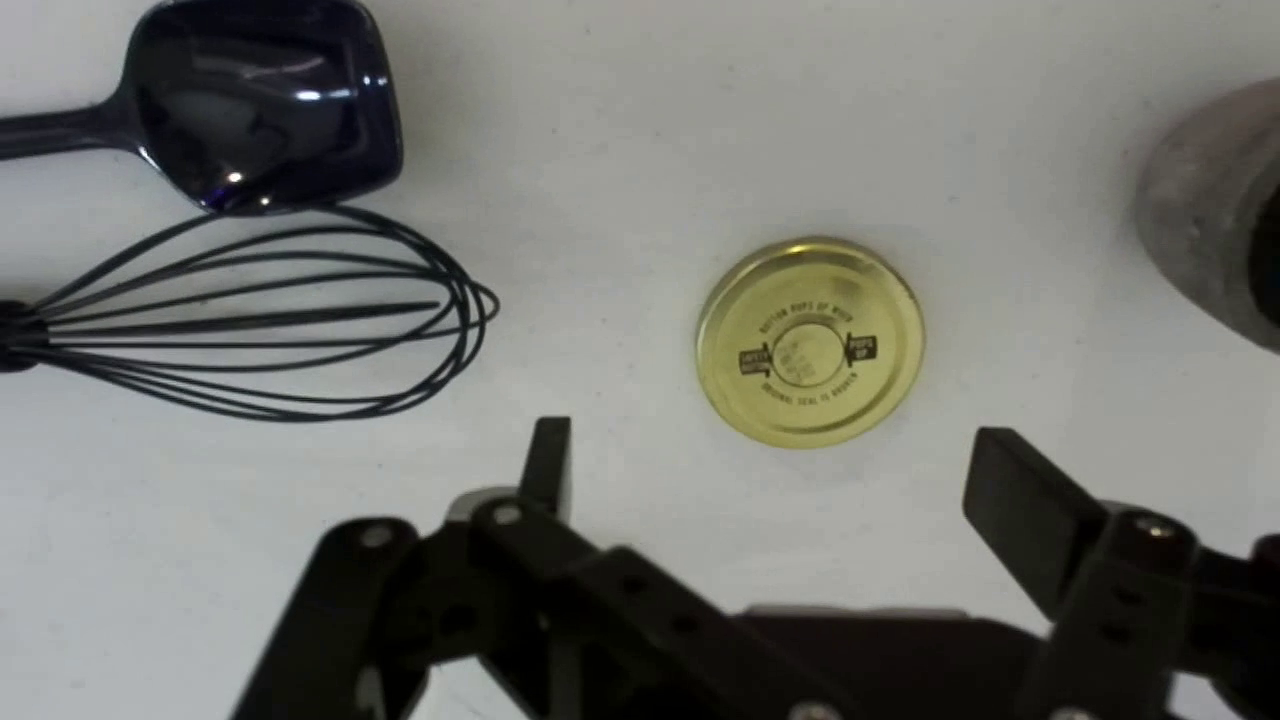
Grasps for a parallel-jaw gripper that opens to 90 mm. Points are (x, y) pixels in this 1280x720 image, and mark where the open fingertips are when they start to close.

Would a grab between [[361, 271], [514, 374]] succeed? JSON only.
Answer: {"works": true}

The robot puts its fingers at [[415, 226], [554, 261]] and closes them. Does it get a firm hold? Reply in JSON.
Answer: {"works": false, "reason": "finger_hits_object"}

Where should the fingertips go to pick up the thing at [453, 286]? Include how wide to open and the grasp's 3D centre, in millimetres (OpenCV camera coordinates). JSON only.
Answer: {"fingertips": [[404, 329], [521, 358]], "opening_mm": 37, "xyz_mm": [-55, -6, 226]}

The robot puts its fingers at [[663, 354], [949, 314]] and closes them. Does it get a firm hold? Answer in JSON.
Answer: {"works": true}

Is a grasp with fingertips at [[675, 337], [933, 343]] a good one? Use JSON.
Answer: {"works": true}

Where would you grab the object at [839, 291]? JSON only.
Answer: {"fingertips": [[672, 396], [949, 283]]}

